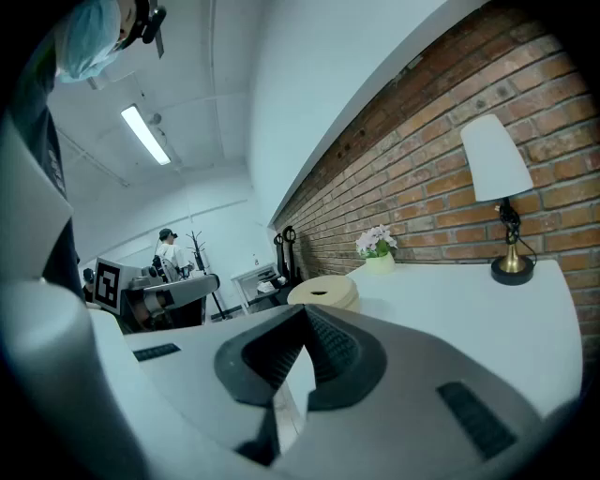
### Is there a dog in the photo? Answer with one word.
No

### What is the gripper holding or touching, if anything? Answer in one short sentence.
The gripper doesn't appear to be holding anything.

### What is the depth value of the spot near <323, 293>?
15.3 inches

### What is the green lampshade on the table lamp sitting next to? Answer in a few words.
The lampshade is white, not green; it's by a brick wall.

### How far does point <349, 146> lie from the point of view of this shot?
25.5 inches

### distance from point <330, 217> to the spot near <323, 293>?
28.1 inches

